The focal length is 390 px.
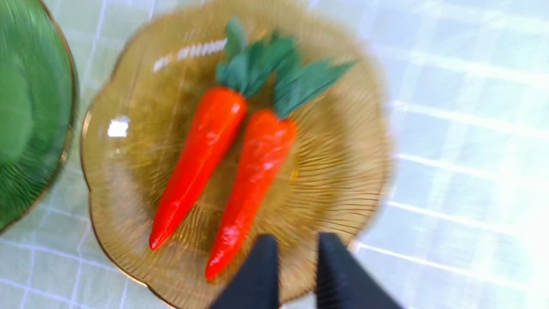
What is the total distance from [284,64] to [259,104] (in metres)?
0.045

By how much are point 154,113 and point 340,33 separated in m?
0.188

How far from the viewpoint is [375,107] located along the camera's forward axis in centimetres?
35.7

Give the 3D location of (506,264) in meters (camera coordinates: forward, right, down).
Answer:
(0.344, 0.197, 0.091)

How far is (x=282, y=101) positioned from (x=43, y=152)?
24.3 cm

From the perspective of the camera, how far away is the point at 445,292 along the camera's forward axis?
0.346 meters

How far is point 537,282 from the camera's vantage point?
13.40 inches

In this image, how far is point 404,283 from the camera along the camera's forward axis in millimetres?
350

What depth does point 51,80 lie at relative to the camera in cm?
38.0

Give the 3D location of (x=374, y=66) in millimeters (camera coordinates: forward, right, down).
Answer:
(360, 84, -88)

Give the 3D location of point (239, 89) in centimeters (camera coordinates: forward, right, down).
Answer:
(34.4, -3.8, -6.4)

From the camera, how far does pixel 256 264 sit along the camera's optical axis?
0.094 metres

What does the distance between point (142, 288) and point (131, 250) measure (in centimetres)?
4.8

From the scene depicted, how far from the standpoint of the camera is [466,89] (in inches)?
13.92

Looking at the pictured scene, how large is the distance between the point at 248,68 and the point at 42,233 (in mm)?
258

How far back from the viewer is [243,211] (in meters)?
0.338

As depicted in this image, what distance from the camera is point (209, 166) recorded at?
0.340m

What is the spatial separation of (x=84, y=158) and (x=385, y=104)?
0.276 m
